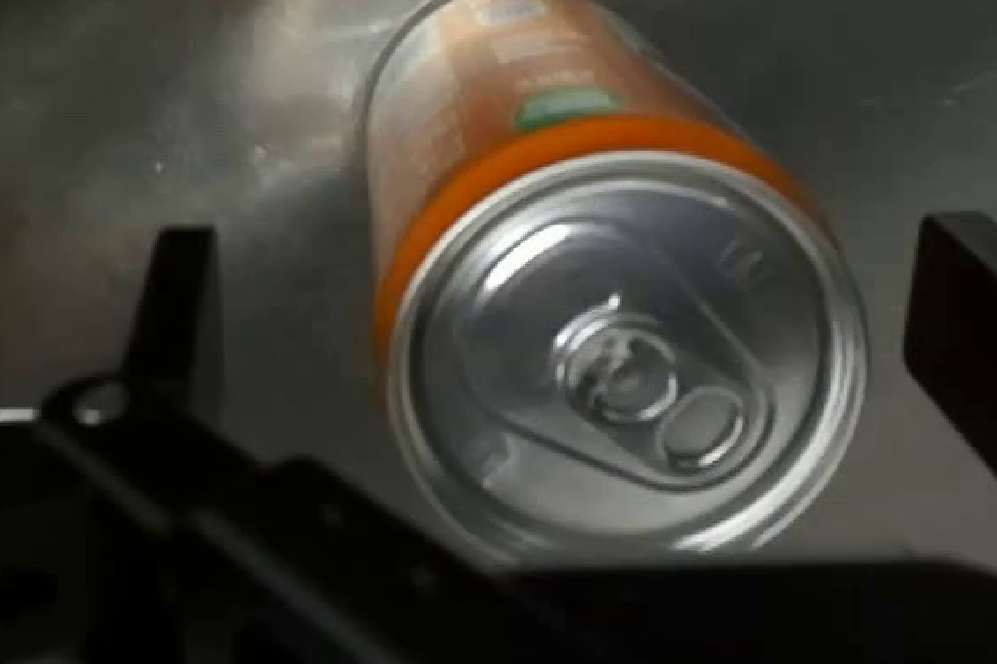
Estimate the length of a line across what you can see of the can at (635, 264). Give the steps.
True span ≈ 5.3 cm
Opposite edges: (377, 277), (840, 254)
Span in the image = √((840 - 377)² + (277 - 254)²) = 464 px
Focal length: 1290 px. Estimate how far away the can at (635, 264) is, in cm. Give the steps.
Distance = focal length · true span / span in the image = 1290 · 5.3 / 464 = 14.7 cm
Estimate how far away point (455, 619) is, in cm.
8.3
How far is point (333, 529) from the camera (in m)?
0.092
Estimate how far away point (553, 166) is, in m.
0.143
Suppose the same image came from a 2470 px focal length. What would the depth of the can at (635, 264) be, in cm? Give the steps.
Distance = focal length · true span / span in the image = 2470 · 5.3 / 464 = 28.2 cm
